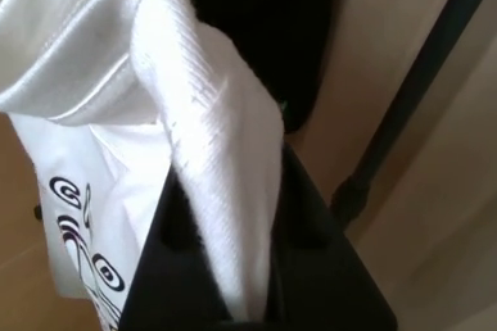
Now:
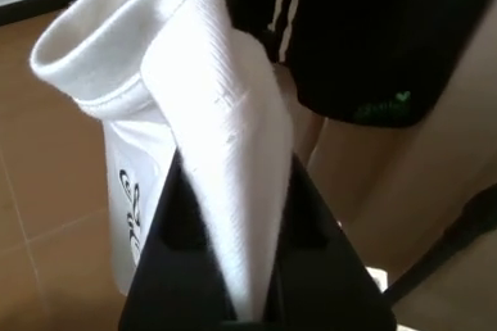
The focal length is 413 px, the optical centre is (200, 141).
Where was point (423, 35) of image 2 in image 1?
[288, 49]
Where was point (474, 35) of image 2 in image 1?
[331, 45]
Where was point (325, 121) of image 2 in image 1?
hidden
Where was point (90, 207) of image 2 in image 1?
[5, 254]
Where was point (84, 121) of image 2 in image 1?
out of view
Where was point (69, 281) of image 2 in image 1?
out of view
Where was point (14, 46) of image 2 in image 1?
out of view
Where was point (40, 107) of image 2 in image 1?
out of view
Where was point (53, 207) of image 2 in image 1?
out of view
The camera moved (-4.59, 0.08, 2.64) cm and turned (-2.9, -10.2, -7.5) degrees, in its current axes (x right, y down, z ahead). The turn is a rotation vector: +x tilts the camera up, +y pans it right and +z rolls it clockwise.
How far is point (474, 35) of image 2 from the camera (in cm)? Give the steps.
In image 1: (331, 45)
Lens distortion: too large to triangulate
Depth by eye ≈ 58.6 cm
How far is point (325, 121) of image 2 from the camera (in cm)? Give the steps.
In image 1: hidden, so can't triangulate
Depth by eye ≈ 101.2 cm
